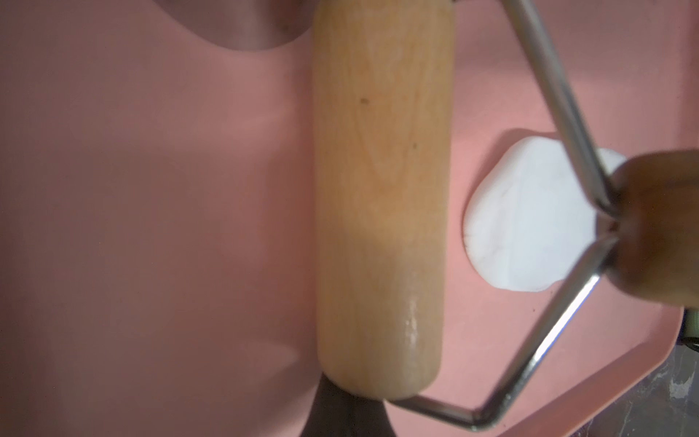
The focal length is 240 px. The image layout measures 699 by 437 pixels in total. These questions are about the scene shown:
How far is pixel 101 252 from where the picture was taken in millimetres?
66

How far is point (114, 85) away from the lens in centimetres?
6.4

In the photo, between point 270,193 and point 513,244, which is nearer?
point 270,193

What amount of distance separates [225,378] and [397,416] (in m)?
0.078

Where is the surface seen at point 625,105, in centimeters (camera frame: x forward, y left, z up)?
(15.5, -17.6, 6.7)

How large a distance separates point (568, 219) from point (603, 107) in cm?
7.2

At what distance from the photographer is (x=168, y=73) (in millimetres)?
68

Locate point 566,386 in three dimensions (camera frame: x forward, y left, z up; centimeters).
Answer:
(16.4, -14.7, -10.6)

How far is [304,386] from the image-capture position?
93mm

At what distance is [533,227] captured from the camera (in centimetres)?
12.5

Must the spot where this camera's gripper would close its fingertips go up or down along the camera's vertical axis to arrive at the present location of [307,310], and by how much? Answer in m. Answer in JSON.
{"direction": "up", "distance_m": 0.018}

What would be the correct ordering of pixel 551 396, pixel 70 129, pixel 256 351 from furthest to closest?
pixel 551 396 → pixel 256 351 → pixel 70 129

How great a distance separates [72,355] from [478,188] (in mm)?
152

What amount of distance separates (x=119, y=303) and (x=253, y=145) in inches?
2.23

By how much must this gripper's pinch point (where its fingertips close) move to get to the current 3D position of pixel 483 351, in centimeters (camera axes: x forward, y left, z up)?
(3.3, -7.1, -1.6)

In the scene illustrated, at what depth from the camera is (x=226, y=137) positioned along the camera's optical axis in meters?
0.075

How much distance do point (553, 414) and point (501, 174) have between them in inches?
5.92

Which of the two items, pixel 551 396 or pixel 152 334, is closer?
pixel 152 334

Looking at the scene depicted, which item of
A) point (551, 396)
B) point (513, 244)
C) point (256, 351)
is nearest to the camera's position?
point (256, 351)

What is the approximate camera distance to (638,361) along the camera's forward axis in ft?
0.618

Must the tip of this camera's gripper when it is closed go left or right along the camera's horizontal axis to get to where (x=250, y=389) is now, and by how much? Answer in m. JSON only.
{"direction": "left", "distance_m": 0.034}

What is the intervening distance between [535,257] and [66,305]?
0.607 feet

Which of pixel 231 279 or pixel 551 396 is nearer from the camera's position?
pixel 231 279

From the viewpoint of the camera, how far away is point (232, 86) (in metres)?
0.074

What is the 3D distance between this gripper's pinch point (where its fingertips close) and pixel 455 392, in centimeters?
7.0

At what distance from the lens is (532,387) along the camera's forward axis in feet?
0.490

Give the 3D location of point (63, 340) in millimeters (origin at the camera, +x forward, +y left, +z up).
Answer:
(65, 76, -31)
